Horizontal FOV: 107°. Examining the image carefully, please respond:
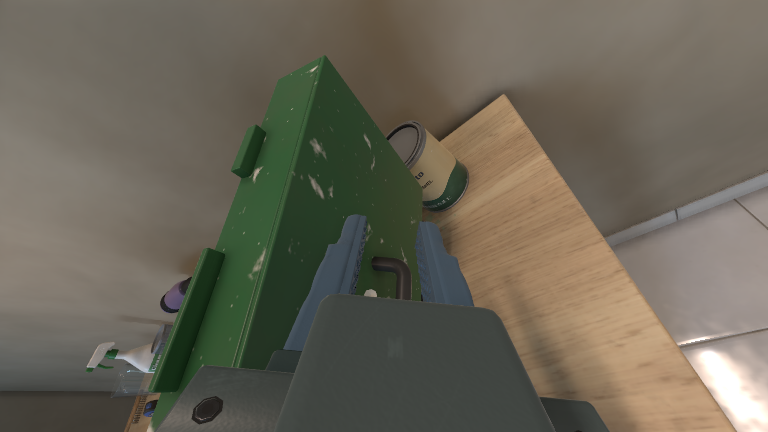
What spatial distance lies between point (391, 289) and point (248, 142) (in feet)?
0.547

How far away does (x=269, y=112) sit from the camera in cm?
23.0

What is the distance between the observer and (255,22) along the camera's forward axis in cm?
39.4

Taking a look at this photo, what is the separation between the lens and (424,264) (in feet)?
0.417

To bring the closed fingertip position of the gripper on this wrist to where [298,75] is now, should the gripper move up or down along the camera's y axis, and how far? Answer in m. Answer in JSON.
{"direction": "up", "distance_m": 0.124}

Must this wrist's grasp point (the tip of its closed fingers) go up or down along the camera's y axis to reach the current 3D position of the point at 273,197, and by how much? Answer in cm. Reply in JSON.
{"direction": "up", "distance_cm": 2.0}

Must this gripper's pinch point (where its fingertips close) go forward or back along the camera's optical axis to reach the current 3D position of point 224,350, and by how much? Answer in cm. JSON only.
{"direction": "back", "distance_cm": 3.4}

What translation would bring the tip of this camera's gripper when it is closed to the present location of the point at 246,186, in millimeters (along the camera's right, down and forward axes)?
(-97, -29, 26)

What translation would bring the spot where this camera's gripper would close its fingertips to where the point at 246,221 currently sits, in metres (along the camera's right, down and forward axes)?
(-0.088, -0.006, 0.006)

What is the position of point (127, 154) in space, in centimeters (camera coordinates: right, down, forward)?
(-47.8, -11.5, 53.5)

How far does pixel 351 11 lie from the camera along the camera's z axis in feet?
1.298

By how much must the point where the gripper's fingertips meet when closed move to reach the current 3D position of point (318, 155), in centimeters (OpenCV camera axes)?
(-5.0, -5.1, 3.1)

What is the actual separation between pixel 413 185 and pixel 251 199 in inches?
8.37

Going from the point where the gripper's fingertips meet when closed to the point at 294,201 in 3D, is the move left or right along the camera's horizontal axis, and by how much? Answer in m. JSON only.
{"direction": "left", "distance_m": 0.058}

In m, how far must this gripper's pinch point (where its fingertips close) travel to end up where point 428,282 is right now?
0.056

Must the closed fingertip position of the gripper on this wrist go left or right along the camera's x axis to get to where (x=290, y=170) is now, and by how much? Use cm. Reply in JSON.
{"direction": "left", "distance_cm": 6.2}

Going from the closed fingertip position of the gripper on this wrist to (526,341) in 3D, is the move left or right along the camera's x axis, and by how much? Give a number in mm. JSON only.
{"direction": "right", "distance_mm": 160}

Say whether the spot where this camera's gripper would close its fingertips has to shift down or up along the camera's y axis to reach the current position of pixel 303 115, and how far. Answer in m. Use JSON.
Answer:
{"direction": "up", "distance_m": 0.079}

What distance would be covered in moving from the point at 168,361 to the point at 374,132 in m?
0.231

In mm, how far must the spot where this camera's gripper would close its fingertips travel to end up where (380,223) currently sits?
95
